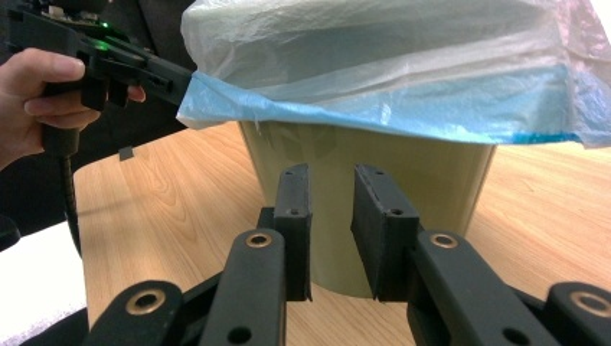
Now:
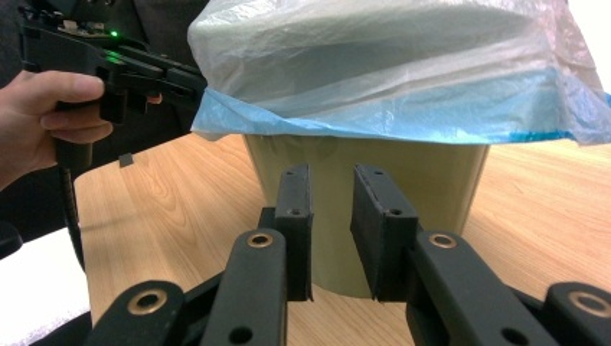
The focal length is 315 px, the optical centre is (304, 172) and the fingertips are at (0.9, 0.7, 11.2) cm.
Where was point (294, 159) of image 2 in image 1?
[292, 154]
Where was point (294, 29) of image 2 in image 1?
[289, 13]
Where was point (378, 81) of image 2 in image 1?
[376, 72]
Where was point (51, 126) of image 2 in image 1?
[36, 111]
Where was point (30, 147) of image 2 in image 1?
[20, 131]
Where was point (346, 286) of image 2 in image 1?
[347, 286]
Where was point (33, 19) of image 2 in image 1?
[25, 4]
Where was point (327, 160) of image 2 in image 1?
[326, 157]
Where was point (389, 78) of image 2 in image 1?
[388, 69]
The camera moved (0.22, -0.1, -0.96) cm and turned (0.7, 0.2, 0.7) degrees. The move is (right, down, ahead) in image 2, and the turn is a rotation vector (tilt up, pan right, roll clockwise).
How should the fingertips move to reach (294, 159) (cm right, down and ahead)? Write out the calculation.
Match in image 1: (292, 154)
Lens distortion: small
Without the rotation = (292, 154) rotated by (-0.7, -0.2, -0.7) degrees = (291, 158)
Parallax in x = 291 - 294 = -3 px, too small to triangulate
Depth ~ 19.2 cm
Right of the camera = (x - centre x) * depth / focal length = (294 - 304) * 19.2 / 315 = -0.6 cm
Down from the camera = (y - centre y) * depth / focal length = (159 - 172) * 19.2 / 315 = -0.8 cm
From the fingertips = (right, down, depth) - fingertips = (-0.6, -0.8, 19.2) - (0.9, 0.7, 11.2) = (-1.5, -1.5, 8.0) cm
Between the fingers? no
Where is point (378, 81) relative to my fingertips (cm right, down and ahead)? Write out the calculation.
Match in image 1: (376, 72)
Lens distortion: small
Without the rotation = (376, 72) rotated by (-0.7, -0.2, -0.7) degrees = (373, 75)
Parallax in y = 75 - 81 = -6 px, too small to triangulate
Depth ~ 14.7 cm
Right of the camera = (x - centre x) * depth / focal length = (378 - 304) * 14.7 / 315 = 3.5 cm
Down from the camera = (y - centre y) * depth / focal length = (81 - 172) * 14.7 / 315 = -4.2 cm
From the fingertips = (right, down, depth) - fingertips = (3.5, -4.2, 14.7) - (0.9, 0.7, 11.2) = (2.6, -4.9, 3.5) cm
Between the fingers? no
